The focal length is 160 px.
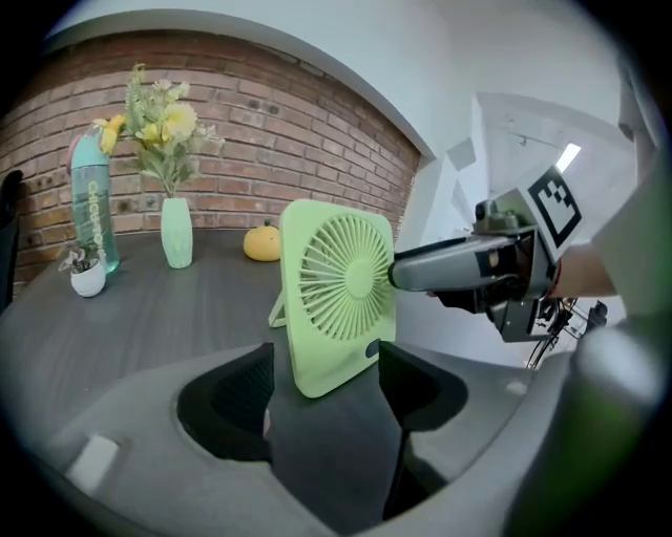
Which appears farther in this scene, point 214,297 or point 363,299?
point 214,297

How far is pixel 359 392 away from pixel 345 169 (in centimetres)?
80.1

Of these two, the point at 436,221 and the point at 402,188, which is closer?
the point at 402,188

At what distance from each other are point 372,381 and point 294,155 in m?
0.68

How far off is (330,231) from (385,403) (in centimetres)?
16.5

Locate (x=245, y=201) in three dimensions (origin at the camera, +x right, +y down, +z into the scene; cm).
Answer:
(-31.0, -22.4, 49.4)

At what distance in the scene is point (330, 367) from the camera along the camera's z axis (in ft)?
0.39

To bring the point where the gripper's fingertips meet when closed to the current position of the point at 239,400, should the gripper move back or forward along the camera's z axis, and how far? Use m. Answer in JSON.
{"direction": "back", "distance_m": 0.062}

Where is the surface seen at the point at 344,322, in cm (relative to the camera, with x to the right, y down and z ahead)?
(1.0, 4.8, 12.9)

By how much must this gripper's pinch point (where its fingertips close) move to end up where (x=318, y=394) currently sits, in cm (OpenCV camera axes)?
(-2.0, 5.6, 0.1)

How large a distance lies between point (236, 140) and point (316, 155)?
309 mm

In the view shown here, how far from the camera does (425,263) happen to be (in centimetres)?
10.4

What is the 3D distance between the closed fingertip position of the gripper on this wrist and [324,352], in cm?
2.4

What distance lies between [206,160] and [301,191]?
1.195 ft

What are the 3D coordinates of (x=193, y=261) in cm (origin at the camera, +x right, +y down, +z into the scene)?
(-28.0, -0.8, 25.8)

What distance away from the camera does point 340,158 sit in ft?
2.10

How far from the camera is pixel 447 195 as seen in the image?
1.10 metres

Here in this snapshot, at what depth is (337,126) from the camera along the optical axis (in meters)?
0.55

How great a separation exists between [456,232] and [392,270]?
235.1 cm

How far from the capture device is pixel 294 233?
0.344 feet

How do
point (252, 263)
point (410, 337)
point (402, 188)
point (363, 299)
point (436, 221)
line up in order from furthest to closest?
1. point (436, 221)
2. point (402, 188)
3. point (252, 263)
4. point (410, 337)
5. point (363, 299)

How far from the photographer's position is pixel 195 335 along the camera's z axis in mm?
132

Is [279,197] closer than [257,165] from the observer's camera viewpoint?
No

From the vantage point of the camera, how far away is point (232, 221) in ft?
1.62

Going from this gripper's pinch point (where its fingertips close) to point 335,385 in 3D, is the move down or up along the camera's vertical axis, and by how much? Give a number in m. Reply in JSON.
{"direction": "down", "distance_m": 0.055}

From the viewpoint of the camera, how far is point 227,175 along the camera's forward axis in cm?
42.0

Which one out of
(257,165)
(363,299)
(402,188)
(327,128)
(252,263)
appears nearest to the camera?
(363,299)
